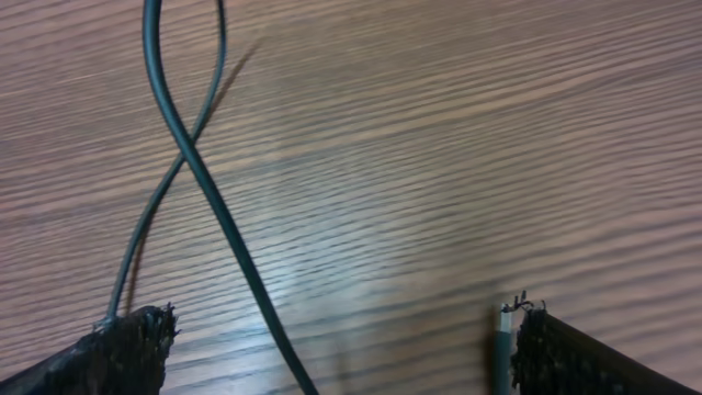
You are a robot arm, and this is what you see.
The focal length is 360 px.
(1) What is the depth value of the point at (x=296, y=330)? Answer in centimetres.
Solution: The point at (x=296, y=330) is at a depth of 17.7 centimetres.
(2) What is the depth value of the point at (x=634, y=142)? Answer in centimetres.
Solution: The point at (x=634, y=142) is at a depth of 19.8 centimetres.
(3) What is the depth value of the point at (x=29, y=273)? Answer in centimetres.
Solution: The point at (x=29, y=273) is at a depth of 19.1 centimetres.
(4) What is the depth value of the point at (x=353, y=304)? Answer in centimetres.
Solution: The point at (x=353, y=304) is at a depth of 17.9 centimetres.
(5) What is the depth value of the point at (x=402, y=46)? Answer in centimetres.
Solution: The point at (x=402, y=46) is at a depth of 22.2 centimetres.
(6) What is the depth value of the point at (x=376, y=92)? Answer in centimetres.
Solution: The point at (x=376, y=92) is at a depth of 21.4 centimetres.
